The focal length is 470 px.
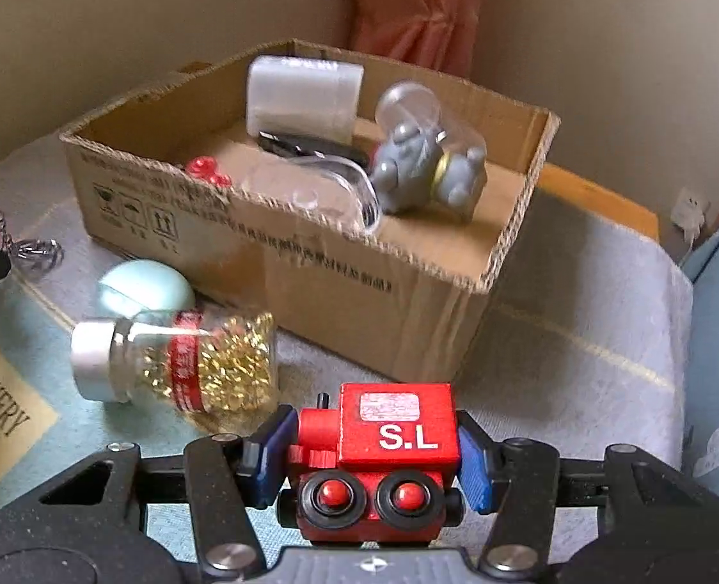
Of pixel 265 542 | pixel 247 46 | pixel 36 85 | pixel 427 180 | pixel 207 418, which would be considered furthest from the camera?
pixel 247 46

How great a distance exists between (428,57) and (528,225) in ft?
2.032

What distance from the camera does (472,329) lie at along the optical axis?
19.3 cm

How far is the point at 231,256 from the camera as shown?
22.6 centimetres

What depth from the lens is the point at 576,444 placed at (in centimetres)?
22.2

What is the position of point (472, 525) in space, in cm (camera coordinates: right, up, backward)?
(4.9, -10.2, -18.8)

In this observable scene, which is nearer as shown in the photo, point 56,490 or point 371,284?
point 56,490

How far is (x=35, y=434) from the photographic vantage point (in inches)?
7.47

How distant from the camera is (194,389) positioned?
0.615 feet

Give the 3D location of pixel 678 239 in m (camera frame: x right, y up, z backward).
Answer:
(0.827, 0.144, -1.040)

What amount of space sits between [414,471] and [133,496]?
67 mm

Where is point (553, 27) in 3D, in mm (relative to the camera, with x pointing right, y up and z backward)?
(446, 622, -929)

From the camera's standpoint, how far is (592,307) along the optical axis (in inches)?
11.61

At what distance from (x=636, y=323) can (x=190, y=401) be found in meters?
0.282

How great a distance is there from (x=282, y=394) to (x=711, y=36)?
1147 millimetres

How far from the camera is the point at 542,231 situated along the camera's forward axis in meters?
0.348

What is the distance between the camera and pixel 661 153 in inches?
37.89

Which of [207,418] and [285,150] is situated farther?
[285,150]

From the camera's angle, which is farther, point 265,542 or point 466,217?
point 466,217

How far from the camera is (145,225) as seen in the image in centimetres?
24.4

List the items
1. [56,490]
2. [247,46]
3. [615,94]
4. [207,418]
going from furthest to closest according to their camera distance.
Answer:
1. [615,94]
2. [247,46]
3. [207,418]
4. [56,490]

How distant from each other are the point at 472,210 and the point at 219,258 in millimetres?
161

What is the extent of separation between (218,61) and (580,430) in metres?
0.676
